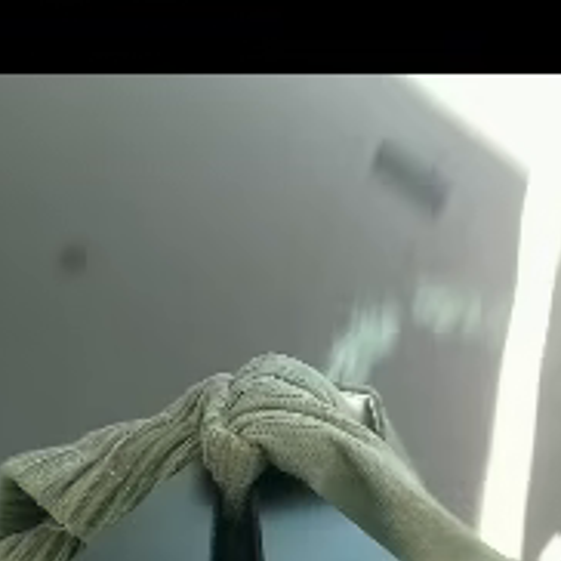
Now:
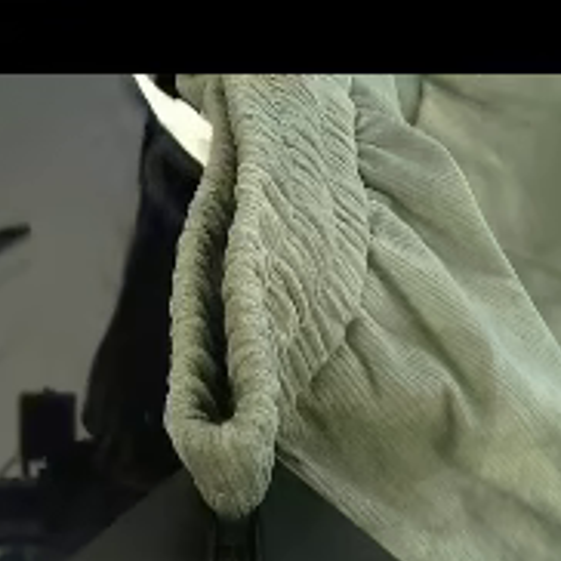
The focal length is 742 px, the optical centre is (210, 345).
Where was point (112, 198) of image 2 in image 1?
out of view
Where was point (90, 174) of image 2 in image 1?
out of view
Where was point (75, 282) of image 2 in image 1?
out of view
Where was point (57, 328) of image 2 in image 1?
out of view
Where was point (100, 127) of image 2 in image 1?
out of view
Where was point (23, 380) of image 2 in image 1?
out of view
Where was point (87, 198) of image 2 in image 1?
out of view
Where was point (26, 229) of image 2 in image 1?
out of view
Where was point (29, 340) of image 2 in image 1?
out of view
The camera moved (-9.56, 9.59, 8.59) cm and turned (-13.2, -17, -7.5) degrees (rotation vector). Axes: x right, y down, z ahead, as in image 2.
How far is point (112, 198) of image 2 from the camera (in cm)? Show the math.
Match in image 1: out of view, so can't triangulate
Estimated depth ~ 31.0 cm
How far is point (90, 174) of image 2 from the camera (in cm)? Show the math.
Match in image 1: out of view, so can't triangulate
Estimated depth ~ 31.2 cm
